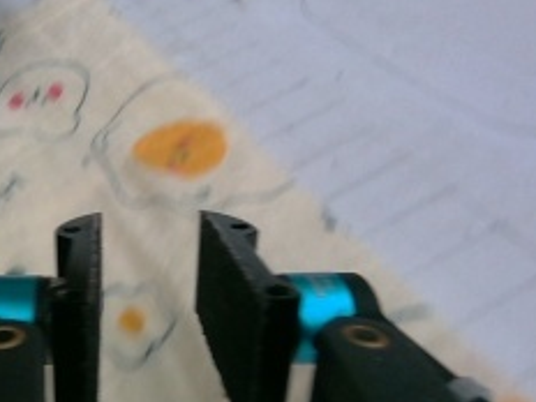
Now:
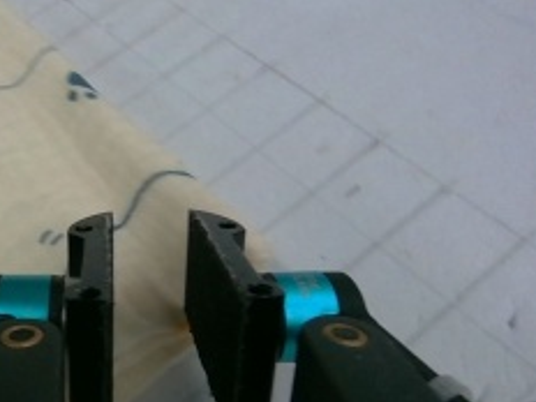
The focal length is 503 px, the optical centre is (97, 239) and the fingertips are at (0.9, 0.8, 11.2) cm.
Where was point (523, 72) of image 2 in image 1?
out of view
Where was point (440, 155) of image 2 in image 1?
out of view
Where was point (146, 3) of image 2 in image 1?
[370, 145]
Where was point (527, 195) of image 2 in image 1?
out of view
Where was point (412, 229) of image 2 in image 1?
out of view
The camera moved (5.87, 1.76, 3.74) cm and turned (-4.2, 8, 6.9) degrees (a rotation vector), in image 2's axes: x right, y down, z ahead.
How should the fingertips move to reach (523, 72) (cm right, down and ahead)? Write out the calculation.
Match in image 1: out of view, so can't triangulate
Estimated depth ≈ 13.5 cm
Right of the camera ≈ 11.6 cm
Down from the camera ≈ -4.5 cm
Offset = (right, down, depth) - fingertips = (11.6, -4.5, 13.5) - (0.9, 0.8, 11.2) = (10.7, -5.3, 2.3) cm
Is that point where the fingertips would close? no
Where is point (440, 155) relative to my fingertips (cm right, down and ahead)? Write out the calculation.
Match in image 1: out of view, so can't triangulate
Estimated depth ≈ 12.7 cm
Right of the camera = (x - centre x) × depth / focal length = (440 - 97) × 12.7 / 503 = 8.7 cm
Down from the camera = (y - centre y) × depth / focal length = (155 - 239) × 12.7 / 503 = -2.1 cm
Offset = (right, down, depth) - fingertips = (8.7, -2.1, 12.7) - (0.9, 0.8, 11.2) = (7.8, -2.9, 1.5) cm
Is that point where the fingertips would close? no
